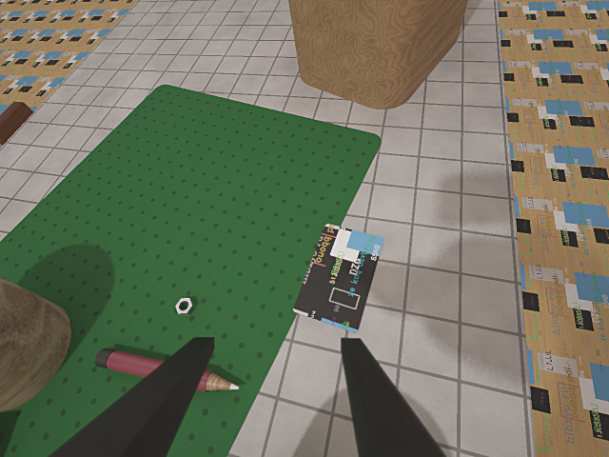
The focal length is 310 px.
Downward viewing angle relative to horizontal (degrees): 59 deg
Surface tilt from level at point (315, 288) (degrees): 0 deg
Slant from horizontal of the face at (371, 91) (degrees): 90 deg
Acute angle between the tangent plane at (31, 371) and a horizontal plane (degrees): 85 deg
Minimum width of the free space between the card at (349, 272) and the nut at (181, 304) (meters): 0.08 meters
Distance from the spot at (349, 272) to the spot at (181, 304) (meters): 0.14 meters
